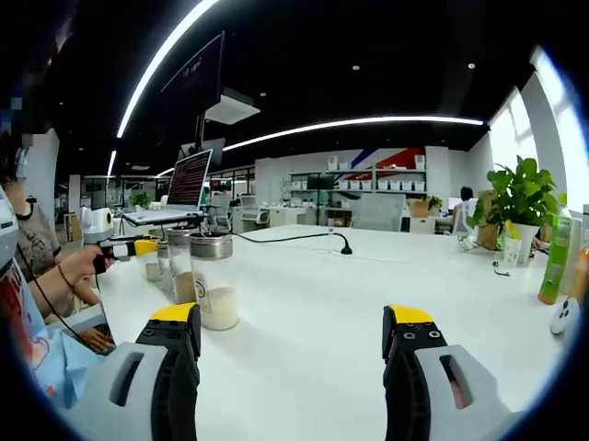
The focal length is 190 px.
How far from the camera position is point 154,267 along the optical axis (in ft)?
1.03

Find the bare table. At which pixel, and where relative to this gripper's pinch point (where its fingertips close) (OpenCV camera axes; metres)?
(313,303), offset (0.023, 0.080, 0.165)

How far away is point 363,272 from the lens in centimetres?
42.3

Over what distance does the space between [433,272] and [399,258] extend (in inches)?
5.50

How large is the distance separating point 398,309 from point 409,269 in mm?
398

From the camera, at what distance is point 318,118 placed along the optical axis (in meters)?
3.73

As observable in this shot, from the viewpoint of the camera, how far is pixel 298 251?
625mm

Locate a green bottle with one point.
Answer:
[560, 257]

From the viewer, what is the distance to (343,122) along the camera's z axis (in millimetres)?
3307

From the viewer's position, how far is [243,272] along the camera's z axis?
1.400 feet

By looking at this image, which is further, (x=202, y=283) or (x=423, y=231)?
(x=423, y=231)

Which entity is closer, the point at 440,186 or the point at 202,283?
the point at 202,283

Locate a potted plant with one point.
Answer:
(520, 197)

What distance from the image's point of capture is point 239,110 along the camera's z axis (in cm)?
293.3

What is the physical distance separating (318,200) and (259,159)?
8.856 feet

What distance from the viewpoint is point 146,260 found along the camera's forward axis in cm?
31.1

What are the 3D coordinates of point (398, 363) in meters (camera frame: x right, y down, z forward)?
(0.044, 0.060, 0.055)

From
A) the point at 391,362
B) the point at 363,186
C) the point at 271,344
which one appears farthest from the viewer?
the point at 363,186

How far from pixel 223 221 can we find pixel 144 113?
2.73 metres

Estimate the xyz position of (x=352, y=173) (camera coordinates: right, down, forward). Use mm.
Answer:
(1672, -1316, 5146)
